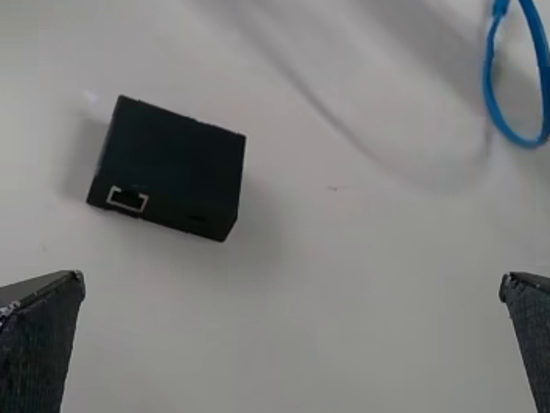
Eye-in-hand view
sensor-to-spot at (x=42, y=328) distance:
0.081 m
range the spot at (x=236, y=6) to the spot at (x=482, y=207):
0.162 m
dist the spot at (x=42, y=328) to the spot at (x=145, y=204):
0.139 m
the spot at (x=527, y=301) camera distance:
0.098 m
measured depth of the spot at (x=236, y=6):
0.326 m
